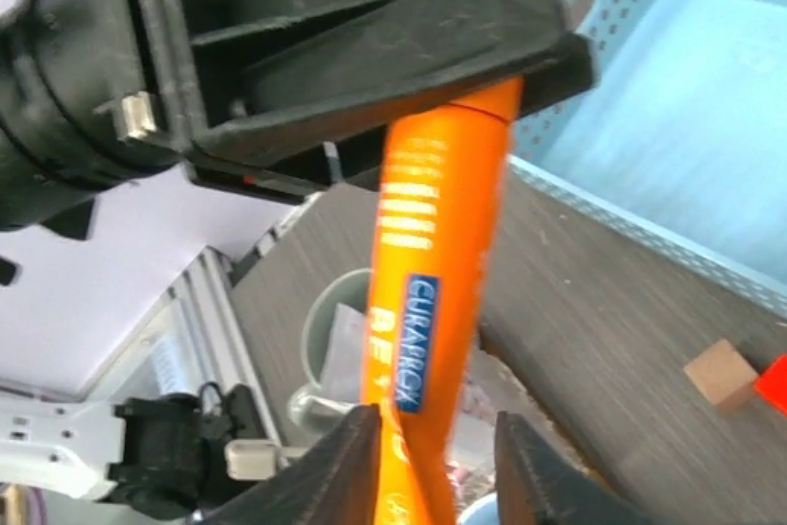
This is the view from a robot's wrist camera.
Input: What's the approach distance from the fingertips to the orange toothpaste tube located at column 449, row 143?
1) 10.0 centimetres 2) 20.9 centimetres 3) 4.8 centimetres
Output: 3
